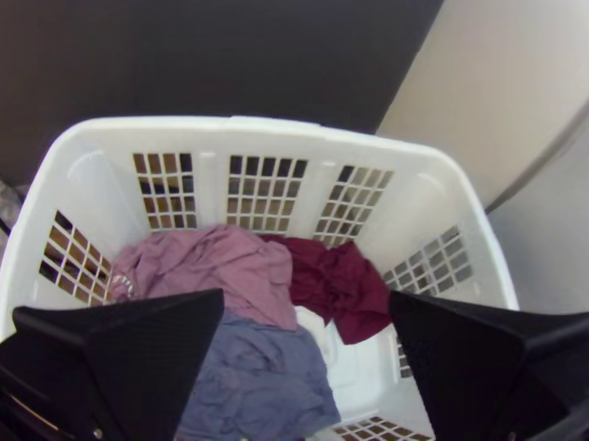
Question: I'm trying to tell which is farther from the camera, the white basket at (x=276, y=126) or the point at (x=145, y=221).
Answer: The point at (x=145, y=221), I'd say.

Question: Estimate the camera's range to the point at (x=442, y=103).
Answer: 66.4 centimeters from the camera.

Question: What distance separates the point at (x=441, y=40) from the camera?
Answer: 62.2 centimeters, roughly.

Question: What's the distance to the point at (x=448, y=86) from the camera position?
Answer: 62.7 centimeters or so.

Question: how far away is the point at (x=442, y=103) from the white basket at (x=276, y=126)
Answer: Best guess: 58.9 centimeters.

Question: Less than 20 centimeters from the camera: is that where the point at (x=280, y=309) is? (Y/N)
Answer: N.

